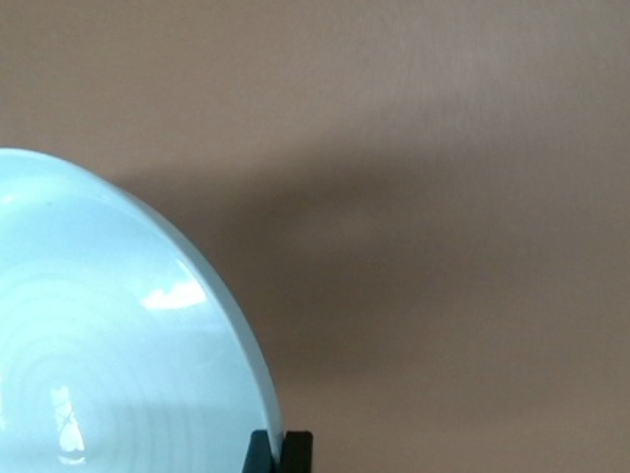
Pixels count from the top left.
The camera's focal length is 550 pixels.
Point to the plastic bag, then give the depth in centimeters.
Plastic bag not visible.
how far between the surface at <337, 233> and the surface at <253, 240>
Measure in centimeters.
5.1 centimeters.
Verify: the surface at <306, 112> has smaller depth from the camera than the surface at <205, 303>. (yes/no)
No.
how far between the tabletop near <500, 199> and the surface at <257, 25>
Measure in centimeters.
16.4 centimeters.
